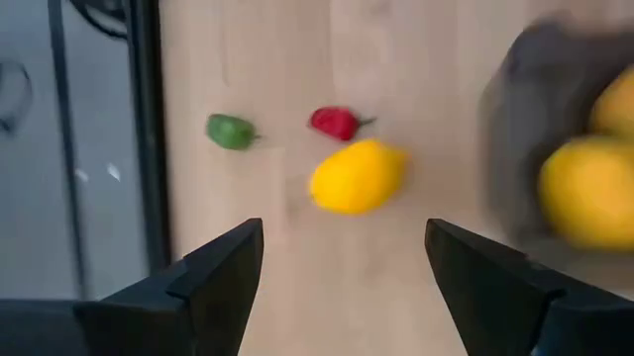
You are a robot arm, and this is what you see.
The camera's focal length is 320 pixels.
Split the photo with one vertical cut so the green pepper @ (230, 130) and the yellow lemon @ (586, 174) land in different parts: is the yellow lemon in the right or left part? Right
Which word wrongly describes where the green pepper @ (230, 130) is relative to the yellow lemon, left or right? Right
